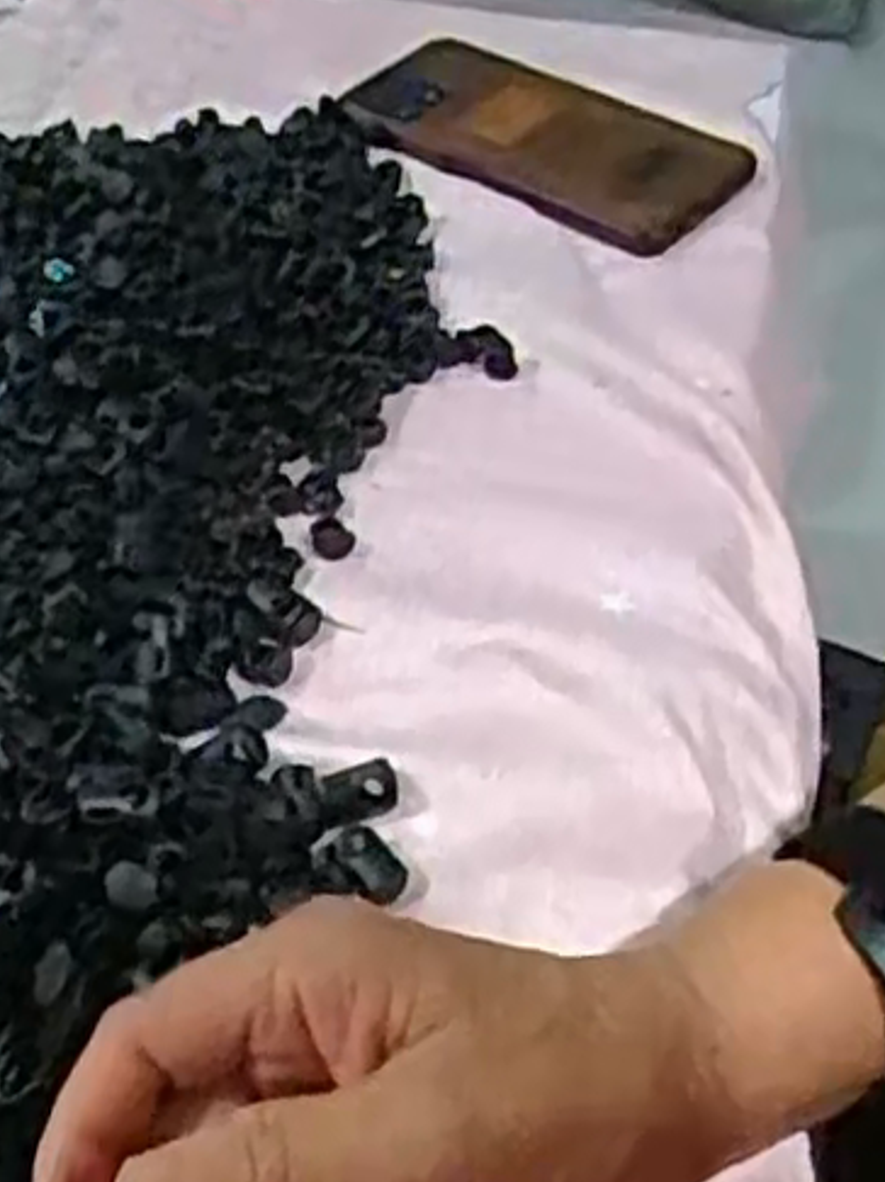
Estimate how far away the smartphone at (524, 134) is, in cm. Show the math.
Edge pixels: (360, 82), (713, 215)
Actual size parallel to the image plane ≈ 15.2 cm
Apparent size = sqrt((713 - 360)^2 + (215 - 82)^2) = 377 px
Focal length ≈ 1520 px
Depth = focal length * actual size / apparent size = 1520 * 15.2 / 377 = 61.3 cm
